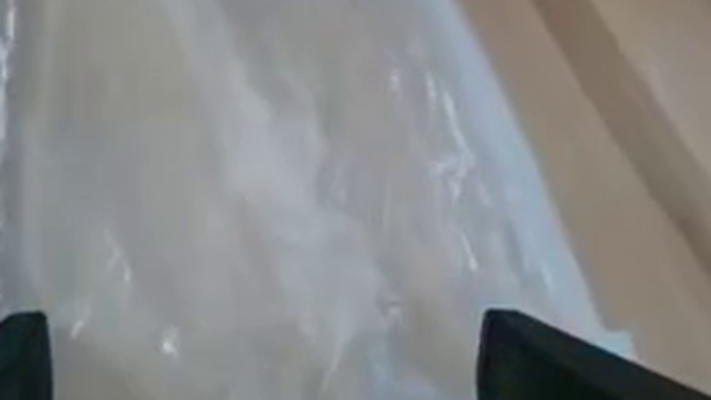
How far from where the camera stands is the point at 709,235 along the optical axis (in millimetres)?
174

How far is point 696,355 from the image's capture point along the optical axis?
0.160 meters

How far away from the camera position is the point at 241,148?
15.4cm

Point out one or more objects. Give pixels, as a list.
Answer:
- thin clear wrapper (216, 276)

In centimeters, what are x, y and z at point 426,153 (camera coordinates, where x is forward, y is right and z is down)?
(16.5, 1.2, -0.8)

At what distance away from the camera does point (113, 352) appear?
13.0 cm

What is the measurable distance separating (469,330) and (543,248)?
0.073 feet

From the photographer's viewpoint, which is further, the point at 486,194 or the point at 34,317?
the point at 486,194

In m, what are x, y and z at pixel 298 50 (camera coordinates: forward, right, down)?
(0.169, -0.011, -0.028)

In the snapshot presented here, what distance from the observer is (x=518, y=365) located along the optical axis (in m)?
0.100

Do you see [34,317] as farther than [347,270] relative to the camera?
No

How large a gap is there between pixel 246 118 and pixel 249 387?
0.050 m

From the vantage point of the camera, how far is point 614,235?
0.168 m

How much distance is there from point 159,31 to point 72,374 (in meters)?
0.068

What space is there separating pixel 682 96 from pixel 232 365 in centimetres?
10.9

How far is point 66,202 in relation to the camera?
0.140m

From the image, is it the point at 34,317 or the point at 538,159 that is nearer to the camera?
the point at 34,317

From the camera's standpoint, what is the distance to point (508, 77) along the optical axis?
0.180 meters
